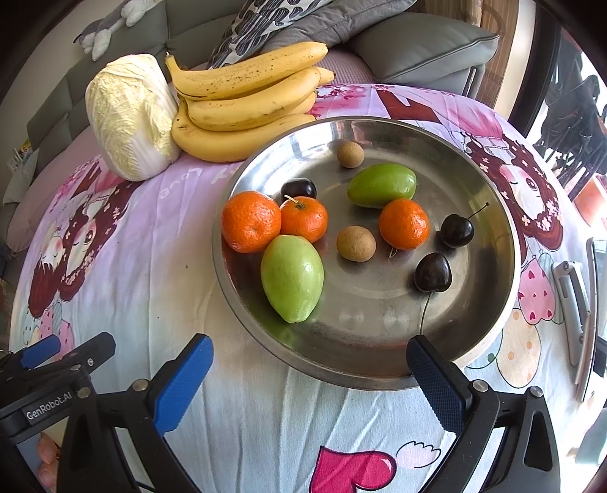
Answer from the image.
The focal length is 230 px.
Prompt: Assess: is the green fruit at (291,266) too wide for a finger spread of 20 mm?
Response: yep

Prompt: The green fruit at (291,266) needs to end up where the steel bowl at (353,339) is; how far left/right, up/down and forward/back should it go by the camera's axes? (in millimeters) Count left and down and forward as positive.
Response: (-39, +48, +10)

